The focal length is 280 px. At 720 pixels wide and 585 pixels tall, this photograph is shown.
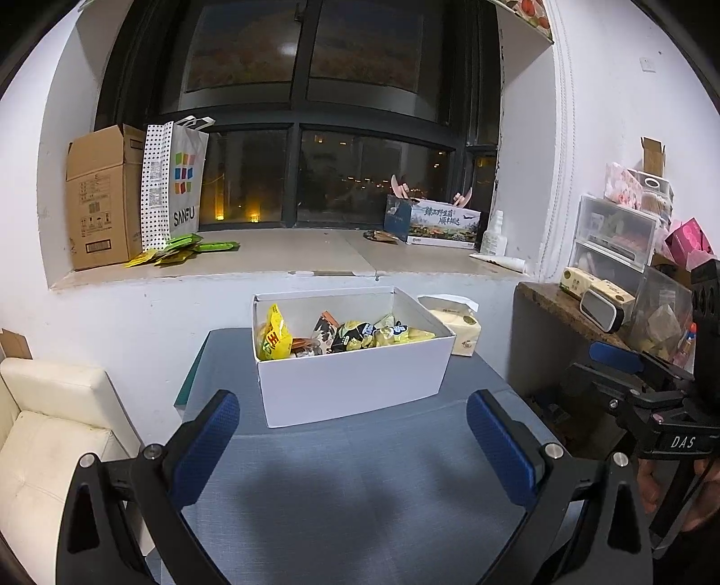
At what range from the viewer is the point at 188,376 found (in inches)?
23.63

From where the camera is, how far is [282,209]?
1.02 meters

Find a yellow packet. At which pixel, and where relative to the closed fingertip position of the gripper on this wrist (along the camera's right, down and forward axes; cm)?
(273,335), offset (-9.9, -0.6, 19.6)

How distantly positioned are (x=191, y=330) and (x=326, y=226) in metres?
0.70

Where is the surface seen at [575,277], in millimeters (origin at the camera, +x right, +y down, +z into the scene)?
(682, -106, 652)

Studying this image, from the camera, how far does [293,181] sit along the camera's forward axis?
963 mm

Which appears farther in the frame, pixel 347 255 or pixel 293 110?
pixel 293 110

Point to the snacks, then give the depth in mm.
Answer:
(356,338), 467 mm

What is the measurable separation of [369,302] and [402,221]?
20.33 inches

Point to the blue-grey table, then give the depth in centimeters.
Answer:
(360, 486), 28.6 centimeters

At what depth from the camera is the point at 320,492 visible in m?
0.27

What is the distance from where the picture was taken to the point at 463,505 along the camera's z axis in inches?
10.22

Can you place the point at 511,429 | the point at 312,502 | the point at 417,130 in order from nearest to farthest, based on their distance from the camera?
the point at 511,429 → the point at 312,502 → the point at 417,130

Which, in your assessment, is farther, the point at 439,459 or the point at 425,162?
the point at 425,162

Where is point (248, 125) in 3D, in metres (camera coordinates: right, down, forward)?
(-0.400, -0.701, 0.810)

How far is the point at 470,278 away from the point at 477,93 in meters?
0.96

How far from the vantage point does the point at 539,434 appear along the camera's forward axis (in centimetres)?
35.7

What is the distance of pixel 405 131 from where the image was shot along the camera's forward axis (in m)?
0.95

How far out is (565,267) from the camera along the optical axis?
757 mm

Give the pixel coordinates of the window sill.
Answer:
(288, 254)

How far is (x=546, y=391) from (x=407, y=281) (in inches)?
42.15

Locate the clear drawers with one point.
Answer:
(617, 234)

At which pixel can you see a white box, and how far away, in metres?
[356,383], 0.363 metres
